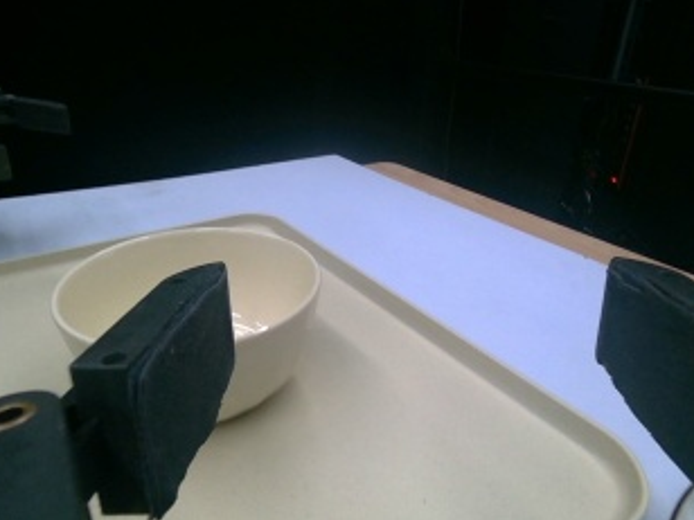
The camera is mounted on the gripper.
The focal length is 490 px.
**Question:** Depth-wise, the surface at (402, 410) or the surface at (271, 318): which comes first? Format: JSON
**Answer:** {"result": "surface at (402, 410)"}

**Question:** The surface at (271, 318) and the surface at (361, 221): distance (inches)? Roughly is fine. Format: JSON
**Answer:** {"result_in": 8}

**Question:** Work out how far the surface at (375, 318) is from the camera's viewpoint. (in inches) Roughly is fine. Format: JSON
**Answer:** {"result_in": 13}

**Question:** how far away is the surface at (61, 311) from the camera in this shot
(in inches) Roughly is fine. Format: JSON
**Answer:** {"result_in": 9}

